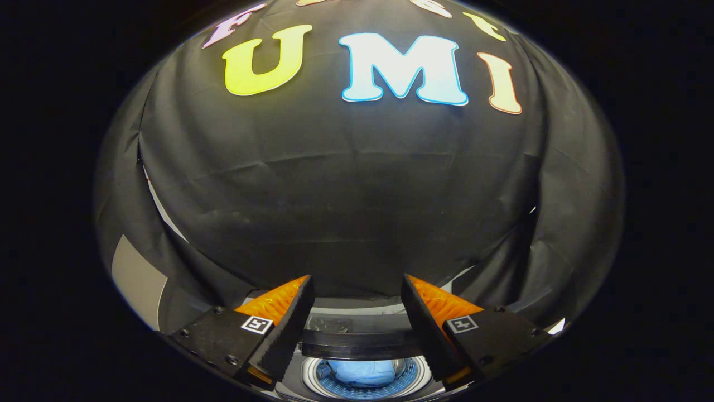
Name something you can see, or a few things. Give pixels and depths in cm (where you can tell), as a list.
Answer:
- black cloth booth wall (346, 190): 57.4 cm
- dark curved panel (357, 349)
- small square black-and-white marker tag (256, 324): 6.0 cm
- pale grey strip (136, 279)

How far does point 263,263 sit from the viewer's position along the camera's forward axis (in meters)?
0.737

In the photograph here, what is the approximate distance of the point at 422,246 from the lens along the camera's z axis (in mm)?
713

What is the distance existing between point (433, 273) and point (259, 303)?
0.941m

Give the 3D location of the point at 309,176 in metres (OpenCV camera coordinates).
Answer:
(-0.166, -0.117, 0.551)

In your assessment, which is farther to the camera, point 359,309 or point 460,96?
point 359,309

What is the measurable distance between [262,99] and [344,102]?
10.15 inches

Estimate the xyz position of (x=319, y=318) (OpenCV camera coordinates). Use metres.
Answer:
(-0.077, 0.230, 0.270)

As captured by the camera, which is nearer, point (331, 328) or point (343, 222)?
point (331, 328)

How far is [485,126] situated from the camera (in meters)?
0.418

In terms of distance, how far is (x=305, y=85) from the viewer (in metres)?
0.388

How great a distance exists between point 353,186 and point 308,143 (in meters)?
0.206

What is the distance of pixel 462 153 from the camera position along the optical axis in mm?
481

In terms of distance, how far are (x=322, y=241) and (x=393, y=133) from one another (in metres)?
0.504

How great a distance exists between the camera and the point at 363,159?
20.36 inches

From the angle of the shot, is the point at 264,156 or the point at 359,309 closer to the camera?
the point at 264,156

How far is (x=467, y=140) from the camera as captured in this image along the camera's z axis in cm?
45.4

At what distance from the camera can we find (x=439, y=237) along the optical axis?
2.263 feet
